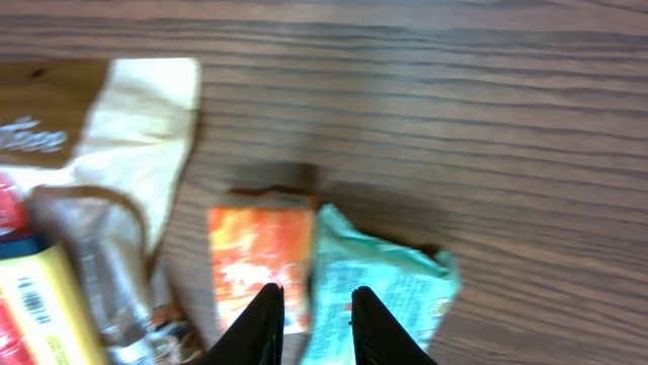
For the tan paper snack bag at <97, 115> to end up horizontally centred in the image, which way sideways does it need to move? Right
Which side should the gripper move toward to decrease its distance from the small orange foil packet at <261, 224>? Left
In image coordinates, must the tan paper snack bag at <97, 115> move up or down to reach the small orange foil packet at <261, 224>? Down
